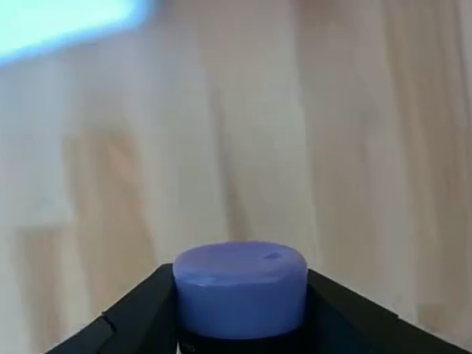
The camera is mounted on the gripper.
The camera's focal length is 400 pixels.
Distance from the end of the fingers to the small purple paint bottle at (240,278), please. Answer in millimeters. I estimate 26 mm.
